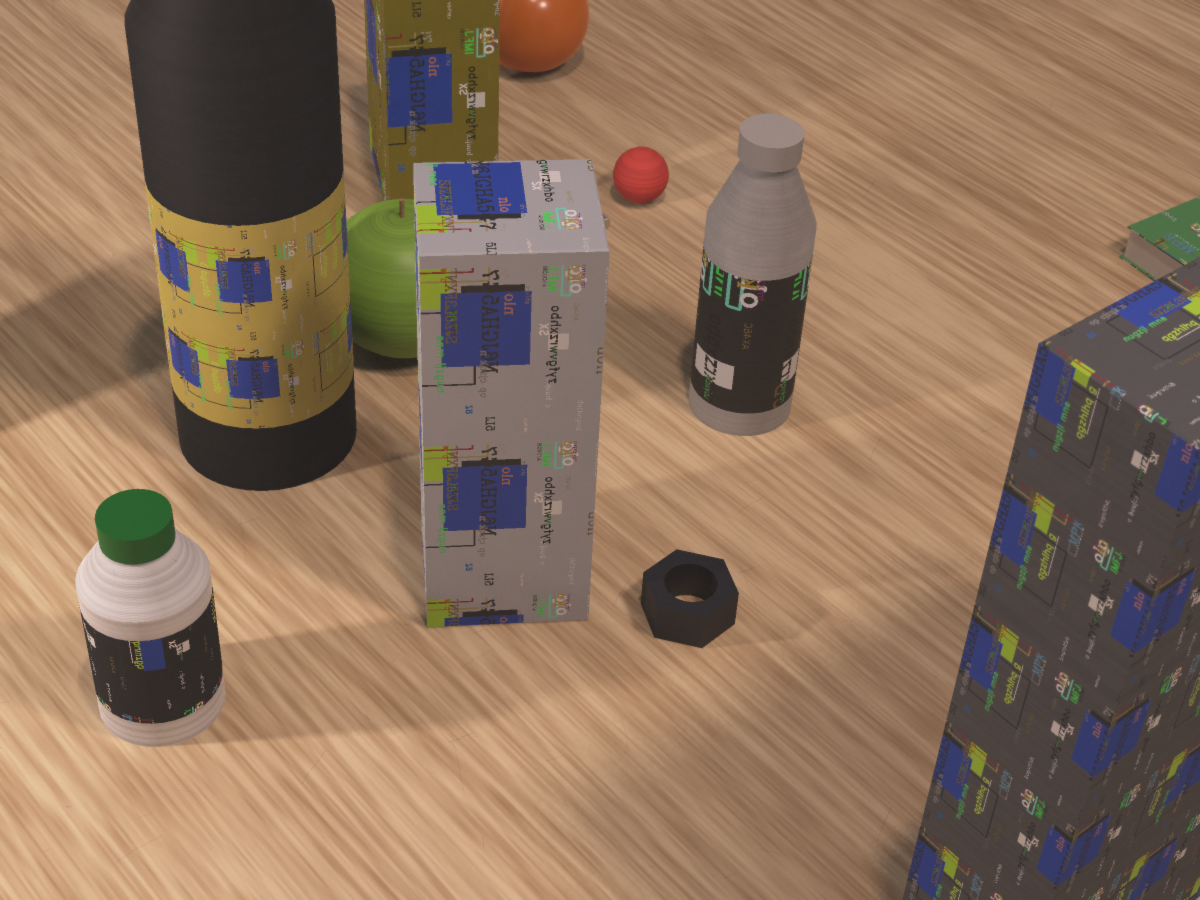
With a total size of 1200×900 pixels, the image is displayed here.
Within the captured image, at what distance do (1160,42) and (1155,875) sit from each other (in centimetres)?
75.3

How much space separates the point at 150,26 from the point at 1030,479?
41.6cm

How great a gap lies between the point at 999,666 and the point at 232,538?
414 mm

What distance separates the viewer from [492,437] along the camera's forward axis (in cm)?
80.2

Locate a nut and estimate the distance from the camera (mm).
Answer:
(691, 582), 891 mm

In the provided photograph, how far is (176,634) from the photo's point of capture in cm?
77.7

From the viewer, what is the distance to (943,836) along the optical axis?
696 mm

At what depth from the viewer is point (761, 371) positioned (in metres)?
0.956

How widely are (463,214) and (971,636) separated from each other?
26.4cm

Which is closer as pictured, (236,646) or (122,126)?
(236,646)

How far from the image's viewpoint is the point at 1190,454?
0.529 metres

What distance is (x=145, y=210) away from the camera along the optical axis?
3.643 ft

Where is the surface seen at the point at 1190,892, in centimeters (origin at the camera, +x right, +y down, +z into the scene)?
(23.4, 17.6, 76.7)

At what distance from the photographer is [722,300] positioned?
3.066 feet

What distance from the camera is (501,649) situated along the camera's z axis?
2.840 feet

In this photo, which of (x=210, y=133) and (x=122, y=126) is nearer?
(x=210, y=133)

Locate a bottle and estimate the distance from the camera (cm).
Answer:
[754, 284], 92.1 cm

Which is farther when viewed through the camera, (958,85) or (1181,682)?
(958,85)

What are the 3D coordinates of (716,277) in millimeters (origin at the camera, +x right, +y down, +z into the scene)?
(56, -83, 930)
